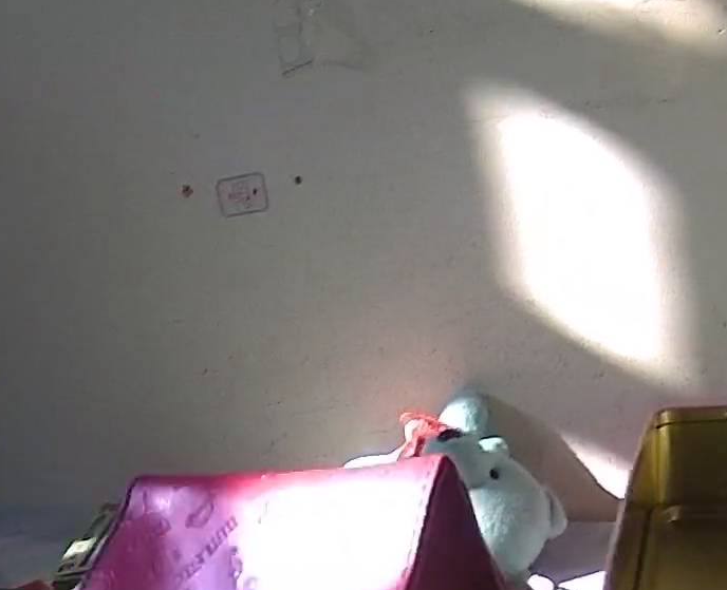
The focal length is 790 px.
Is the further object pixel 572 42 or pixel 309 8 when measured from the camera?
pixel 309 8

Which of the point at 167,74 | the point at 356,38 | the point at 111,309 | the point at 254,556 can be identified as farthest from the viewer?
the point at 111,309

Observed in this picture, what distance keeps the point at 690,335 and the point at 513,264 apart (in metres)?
0.103

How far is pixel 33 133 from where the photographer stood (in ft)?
1.697

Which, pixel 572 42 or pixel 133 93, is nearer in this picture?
pixel 572 42

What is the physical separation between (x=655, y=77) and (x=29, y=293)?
0.444 meters

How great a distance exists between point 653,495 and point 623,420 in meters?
0.047

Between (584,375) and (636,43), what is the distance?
18.2 centimetres

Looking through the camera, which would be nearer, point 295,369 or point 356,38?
point 356,38

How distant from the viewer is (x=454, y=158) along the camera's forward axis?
42.3 centimetres

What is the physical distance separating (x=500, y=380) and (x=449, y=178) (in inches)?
4.58

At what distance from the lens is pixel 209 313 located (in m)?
0.497

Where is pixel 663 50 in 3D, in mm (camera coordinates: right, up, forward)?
(152, 131, 372)

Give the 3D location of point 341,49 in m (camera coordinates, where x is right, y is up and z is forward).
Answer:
(-0.011, 0.140, 0.432)

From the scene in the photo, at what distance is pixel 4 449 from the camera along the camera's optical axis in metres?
0.593

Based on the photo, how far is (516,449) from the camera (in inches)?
17.48

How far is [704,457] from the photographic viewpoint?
393 millimetres

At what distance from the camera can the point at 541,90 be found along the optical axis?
400 mm

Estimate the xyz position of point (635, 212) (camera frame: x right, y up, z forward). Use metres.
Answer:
(0.141, 0.047, 0.395)

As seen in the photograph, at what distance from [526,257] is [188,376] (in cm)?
23.6

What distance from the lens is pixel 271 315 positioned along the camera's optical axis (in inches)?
19.02

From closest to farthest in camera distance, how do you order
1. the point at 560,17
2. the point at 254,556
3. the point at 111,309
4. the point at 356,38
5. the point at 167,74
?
the point at 254,556, the point at 560,17, the point at 356,38, the point at 167,74, the point at 111,309

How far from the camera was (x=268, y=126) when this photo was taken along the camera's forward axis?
456 millimetres
